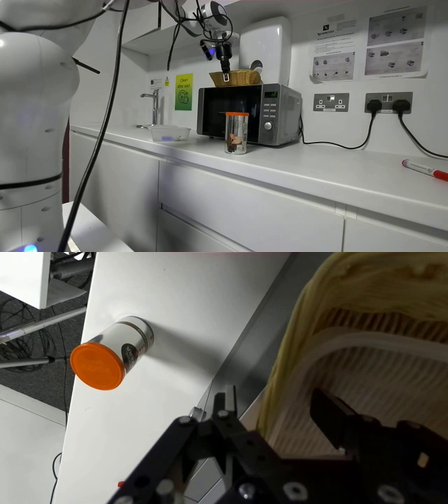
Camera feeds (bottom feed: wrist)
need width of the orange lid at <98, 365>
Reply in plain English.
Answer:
The width across the orange lid at <98, 365> works out to 75 millimetres.
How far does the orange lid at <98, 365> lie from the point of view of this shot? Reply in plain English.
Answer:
From the viewpoint of this photo, the orange lid at <98, 365> is 341 millimetres away.
